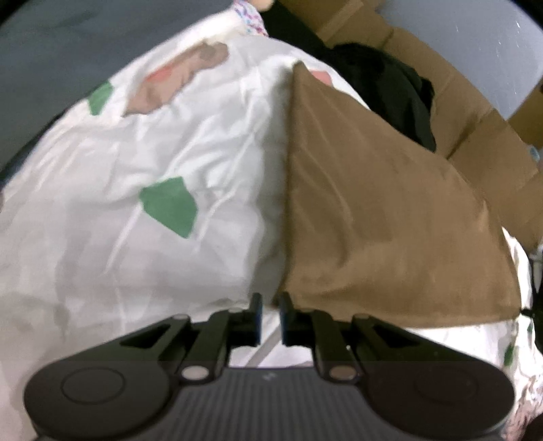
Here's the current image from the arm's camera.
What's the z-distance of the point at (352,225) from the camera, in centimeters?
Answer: 23.9 centimeters
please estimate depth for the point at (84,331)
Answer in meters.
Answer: 0.143 meters
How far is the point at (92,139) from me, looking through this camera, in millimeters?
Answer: 214 millimeters
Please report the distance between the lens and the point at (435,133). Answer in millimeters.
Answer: 486 millimeters
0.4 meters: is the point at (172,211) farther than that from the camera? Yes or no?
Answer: no
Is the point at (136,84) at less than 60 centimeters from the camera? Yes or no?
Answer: yes
